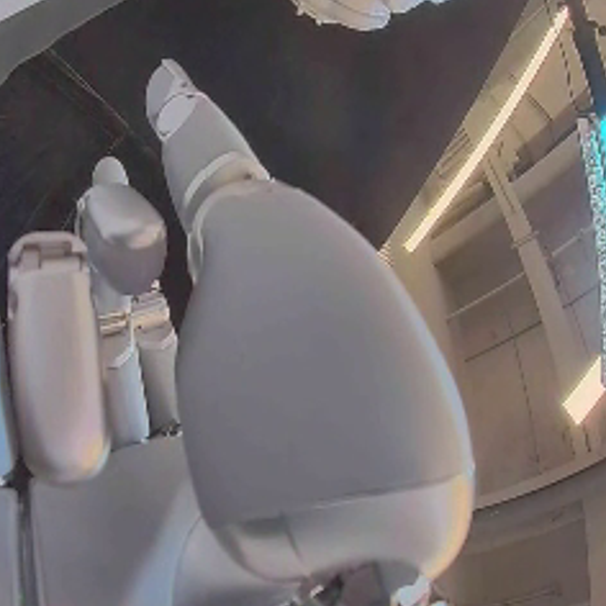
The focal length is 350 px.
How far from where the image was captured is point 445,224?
10.730 feet

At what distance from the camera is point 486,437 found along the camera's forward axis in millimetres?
2566

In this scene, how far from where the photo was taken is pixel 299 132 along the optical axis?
1139 mm

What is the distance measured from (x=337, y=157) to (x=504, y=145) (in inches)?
112.19

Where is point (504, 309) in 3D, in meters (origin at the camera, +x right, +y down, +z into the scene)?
(1.637, 0.092, 2.659)

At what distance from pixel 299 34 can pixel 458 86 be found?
0.675 m

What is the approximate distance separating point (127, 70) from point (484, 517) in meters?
2.400

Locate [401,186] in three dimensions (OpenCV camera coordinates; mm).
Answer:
(409, -360, 1364)

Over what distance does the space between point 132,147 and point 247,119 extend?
0.415 m

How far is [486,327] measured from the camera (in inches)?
107.09

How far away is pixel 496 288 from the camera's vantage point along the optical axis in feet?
8.760

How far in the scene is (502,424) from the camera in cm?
251.3

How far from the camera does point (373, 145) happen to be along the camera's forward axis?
1240mm

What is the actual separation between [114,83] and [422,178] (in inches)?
45.49

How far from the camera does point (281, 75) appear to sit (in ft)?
3.338

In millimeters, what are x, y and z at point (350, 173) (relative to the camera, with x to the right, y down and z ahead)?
(188, -381, 1275)

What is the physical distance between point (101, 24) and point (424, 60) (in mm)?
1087

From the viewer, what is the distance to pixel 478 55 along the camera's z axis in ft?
3.860
